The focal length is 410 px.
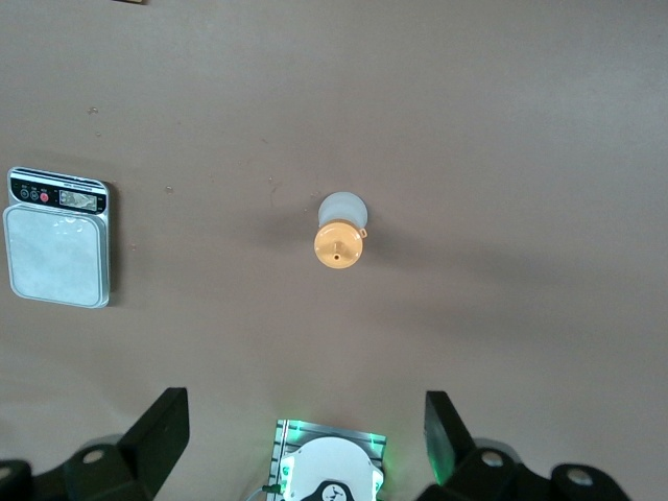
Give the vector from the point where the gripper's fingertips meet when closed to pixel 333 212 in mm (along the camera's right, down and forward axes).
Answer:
(7, -109, 337)

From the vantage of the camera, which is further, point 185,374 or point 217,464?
point 217,464

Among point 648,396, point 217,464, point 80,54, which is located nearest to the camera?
point 80,54

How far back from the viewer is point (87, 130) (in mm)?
573

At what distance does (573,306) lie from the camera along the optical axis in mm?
617

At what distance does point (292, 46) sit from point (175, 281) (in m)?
0.388

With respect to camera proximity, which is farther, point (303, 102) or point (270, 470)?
point (270, 470)

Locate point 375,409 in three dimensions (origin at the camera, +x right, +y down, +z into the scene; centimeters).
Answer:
(6.6, 27.1, 69.4)

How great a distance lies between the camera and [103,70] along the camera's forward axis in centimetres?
54.8

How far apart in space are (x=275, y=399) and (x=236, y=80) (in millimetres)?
511

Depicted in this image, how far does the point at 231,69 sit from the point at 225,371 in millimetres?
473

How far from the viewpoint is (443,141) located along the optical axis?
554 millimetres

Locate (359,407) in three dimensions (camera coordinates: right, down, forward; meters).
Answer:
(0.040, 0.268, 0.695)

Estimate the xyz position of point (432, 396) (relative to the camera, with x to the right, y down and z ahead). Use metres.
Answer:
(0.036, 0.053, 0.149)

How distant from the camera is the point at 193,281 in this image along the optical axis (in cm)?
63.6

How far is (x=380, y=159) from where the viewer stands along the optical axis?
0.565m

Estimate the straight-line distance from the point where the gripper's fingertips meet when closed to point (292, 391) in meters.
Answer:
0.561

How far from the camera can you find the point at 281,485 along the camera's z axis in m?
0.728

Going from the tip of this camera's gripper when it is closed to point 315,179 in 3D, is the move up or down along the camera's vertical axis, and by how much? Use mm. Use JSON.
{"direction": "up", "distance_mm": 165}

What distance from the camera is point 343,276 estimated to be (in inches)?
24.46

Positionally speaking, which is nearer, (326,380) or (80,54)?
(80,54)

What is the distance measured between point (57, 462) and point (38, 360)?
224 mm

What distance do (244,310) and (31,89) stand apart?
435 millimetres

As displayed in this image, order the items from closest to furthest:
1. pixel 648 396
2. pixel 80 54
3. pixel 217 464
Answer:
pixel 80 54 → pixel 648 396 → pixel 217 464

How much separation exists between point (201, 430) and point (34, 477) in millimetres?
697

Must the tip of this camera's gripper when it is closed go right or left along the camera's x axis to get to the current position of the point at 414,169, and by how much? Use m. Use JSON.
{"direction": "right", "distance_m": 0.121}

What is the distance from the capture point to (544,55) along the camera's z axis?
51.5 centimetres
